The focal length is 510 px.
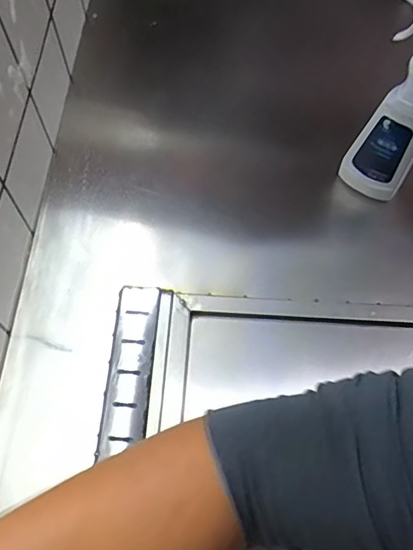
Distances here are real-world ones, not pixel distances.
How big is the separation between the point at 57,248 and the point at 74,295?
3.57 inches

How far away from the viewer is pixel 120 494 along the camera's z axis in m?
0.299

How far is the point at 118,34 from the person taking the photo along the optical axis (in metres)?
1.176

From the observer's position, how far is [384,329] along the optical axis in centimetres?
70.8

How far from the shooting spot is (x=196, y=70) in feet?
3.895

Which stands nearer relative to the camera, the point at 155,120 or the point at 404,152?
the point at 404,152

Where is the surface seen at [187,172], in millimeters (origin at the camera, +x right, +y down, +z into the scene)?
(-55, -293, 1486)

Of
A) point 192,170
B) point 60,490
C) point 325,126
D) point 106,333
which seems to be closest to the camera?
point 60,490

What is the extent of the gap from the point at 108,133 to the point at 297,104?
0.568 m

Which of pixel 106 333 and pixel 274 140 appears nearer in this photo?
pixel 106 333

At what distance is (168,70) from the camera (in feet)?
3.986

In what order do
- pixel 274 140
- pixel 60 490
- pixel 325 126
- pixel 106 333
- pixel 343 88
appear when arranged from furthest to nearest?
pixel 274 140, pixel 325 126, pixel 343 88, pixel 106 333, pixel 60 490

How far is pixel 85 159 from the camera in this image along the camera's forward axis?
33.75 inches

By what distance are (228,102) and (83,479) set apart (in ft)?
3.517

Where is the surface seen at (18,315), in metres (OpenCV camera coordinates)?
(-0.261, 0.057, 0.698)

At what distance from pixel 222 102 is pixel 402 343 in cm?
76.7

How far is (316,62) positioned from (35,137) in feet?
1.818

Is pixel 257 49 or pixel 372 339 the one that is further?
pixel 257 49

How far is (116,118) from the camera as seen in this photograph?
1.391 meters

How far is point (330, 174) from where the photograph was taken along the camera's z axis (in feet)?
4.114

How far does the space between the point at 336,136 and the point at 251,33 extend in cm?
27.5

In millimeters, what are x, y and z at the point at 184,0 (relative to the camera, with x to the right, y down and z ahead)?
(-45, -541, 1050)

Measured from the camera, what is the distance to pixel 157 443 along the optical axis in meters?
0.327
